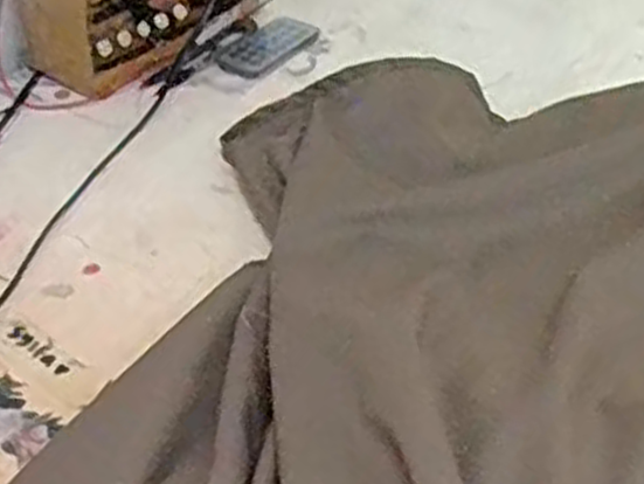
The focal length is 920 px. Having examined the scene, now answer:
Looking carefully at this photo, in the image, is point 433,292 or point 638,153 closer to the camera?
point 433,292

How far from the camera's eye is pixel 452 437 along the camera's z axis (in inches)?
13.76

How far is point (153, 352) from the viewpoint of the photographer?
0.45 meters

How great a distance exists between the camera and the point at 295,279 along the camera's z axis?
1.504ft

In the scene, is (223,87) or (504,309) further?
(223,87)

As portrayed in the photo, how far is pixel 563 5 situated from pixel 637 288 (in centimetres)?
39.7

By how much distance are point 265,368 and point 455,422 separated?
3.74 inches

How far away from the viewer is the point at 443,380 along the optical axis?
379 millimetres

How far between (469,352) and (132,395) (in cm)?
15.5

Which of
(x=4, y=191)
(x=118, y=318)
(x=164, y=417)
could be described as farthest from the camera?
(x=4, y=191)

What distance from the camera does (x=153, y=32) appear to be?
671mm

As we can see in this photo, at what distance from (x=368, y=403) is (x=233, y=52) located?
38.8cm

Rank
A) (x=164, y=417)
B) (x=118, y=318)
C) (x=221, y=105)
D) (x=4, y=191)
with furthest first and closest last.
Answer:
(x=221, y=105) > (x=4, y=191) > (x=118, y=318) > (x=164, y=417)

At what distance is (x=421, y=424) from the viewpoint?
357 millimetres

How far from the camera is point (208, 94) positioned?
0.65m

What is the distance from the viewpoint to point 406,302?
0.43 m

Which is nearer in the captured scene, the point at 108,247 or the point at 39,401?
the point at 39,401

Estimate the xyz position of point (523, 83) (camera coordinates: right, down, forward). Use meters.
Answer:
(0.146, -0.115, 0.674)

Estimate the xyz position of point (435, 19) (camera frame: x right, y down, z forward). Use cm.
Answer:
(9.2, -18.1, 75.3)

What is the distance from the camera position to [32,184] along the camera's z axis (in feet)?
1.86

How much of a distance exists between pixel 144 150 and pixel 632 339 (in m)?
0.34

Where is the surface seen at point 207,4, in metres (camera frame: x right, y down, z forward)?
(-0.086, -0.179, 0.700)

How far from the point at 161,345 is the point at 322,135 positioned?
0.605 feet
